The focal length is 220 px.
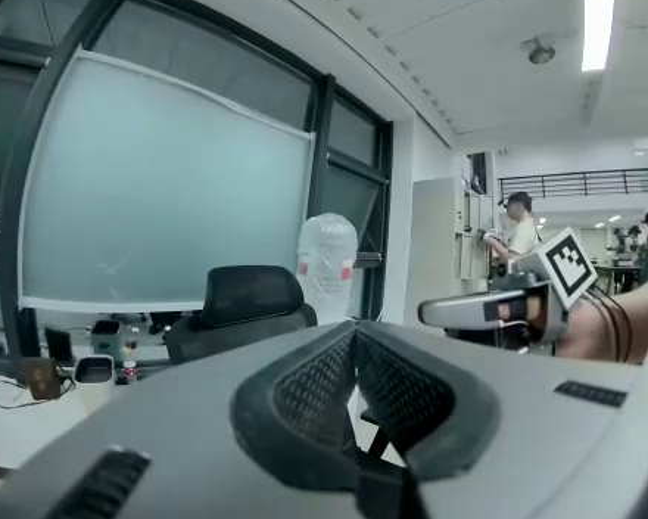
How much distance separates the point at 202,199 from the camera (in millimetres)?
1164

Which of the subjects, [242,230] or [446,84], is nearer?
[242,230]

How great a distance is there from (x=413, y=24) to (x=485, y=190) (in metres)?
6.573

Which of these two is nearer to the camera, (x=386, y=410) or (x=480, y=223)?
(x=386, y=410)

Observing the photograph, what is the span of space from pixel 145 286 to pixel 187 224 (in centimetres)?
39.8

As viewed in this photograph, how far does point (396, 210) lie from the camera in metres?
2.076

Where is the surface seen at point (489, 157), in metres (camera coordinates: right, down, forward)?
(5.460, -3.195, 5.628)

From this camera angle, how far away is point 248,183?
1.325 m

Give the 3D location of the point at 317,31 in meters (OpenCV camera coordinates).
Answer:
(-0.089, -1.515, 1.030)

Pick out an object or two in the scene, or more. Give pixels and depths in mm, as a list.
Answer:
- chair (248,302): 702 mm

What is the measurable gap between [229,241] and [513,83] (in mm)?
2902

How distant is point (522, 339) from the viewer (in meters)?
0.192

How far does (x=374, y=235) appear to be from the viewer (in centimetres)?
221.5

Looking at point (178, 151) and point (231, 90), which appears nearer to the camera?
point (178, 151)

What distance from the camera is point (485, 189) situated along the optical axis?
19.005ft

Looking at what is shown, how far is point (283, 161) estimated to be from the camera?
1.459 meters

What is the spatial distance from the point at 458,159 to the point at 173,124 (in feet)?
12.265

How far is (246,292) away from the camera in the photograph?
2.303 ft
